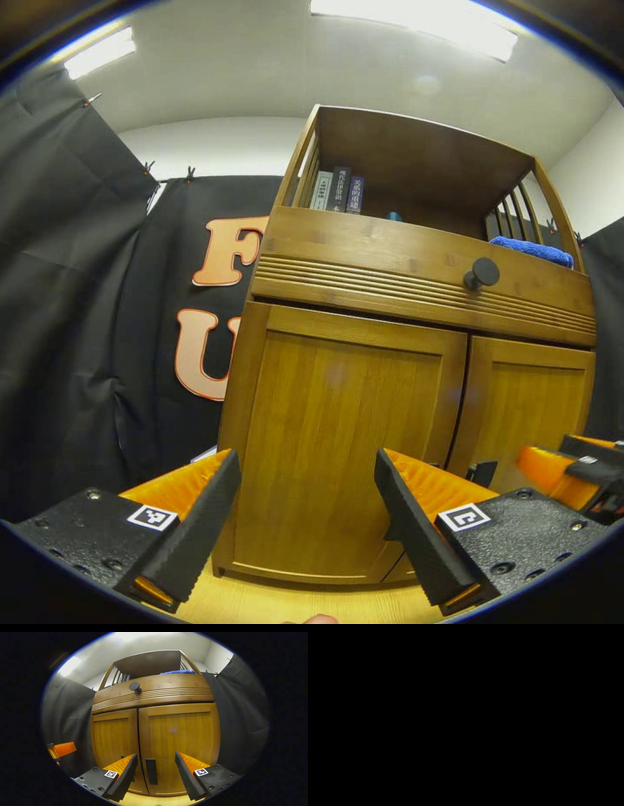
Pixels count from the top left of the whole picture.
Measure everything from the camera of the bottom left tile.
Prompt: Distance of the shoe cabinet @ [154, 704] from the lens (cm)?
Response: Somewhere near 25.6 centimetres.

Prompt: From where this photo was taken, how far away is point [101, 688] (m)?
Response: Point [101, 688] sits about 0.408 metres away.

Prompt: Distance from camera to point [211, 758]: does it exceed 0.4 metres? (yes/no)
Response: No.

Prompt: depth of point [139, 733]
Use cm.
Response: About 25.1 centimetres from the camera.

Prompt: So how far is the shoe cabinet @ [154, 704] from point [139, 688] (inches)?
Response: Straight line: 3.5 inches.

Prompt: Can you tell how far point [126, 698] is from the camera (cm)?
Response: Approximately 27.8 centimetres.

